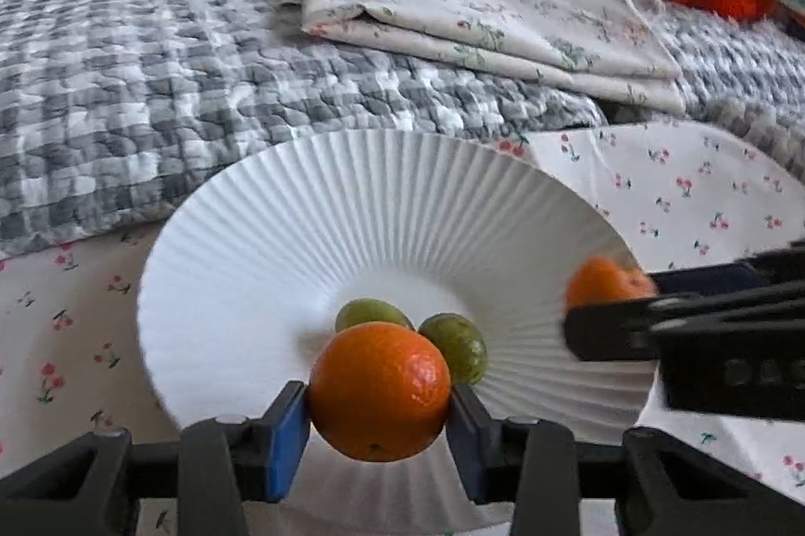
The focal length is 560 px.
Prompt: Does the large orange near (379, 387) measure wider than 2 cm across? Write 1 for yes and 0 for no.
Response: 1

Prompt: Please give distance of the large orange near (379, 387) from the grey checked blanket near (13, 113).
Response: 28 cm

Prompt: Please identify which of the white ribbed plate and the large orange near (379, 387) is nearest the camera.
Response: The large orange

